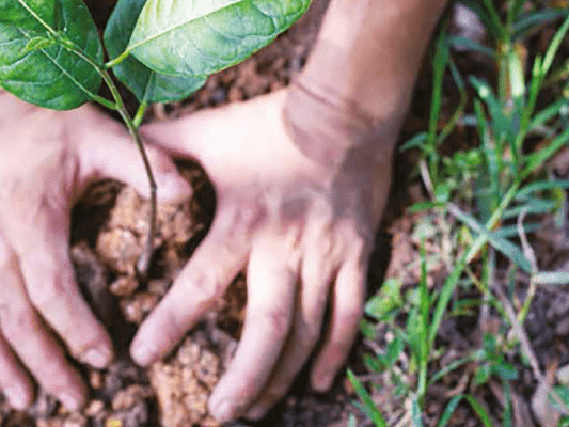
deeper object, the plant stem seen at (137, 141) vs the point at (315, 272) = The point at (315, 272)
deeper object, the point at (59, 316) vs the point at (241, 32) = The point at (59, 316)
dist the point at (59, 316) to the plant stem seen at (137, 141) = 0.18 m
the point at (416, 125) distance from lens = 0.83 m
